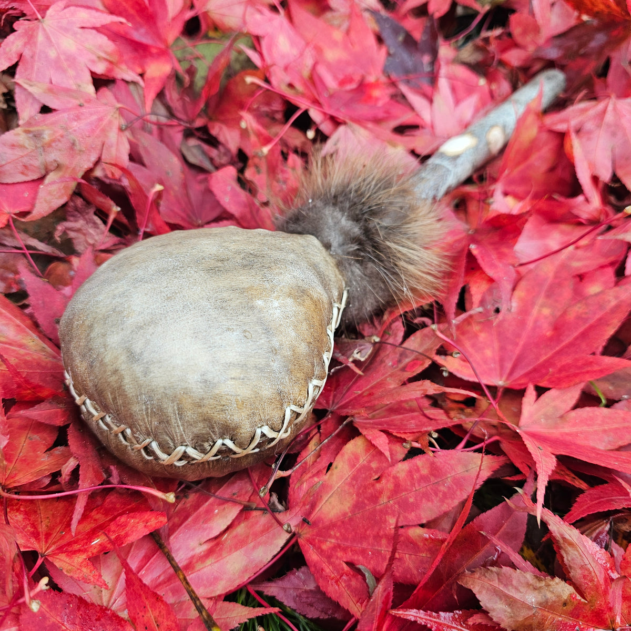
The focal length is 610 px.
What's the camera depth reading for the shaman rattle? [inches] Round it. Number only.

7

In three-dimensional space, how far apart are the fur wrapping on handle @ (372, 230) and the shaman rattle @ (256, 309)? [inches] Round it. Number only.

3

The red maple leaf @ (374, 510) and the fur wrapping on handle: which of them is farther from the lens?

fur wrapping on handle

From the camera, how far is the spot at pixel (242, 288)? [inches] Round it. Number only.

7

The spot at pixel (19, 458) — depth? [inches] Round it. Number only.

7

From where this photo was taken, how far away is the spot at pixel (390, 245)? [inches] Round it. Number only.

8

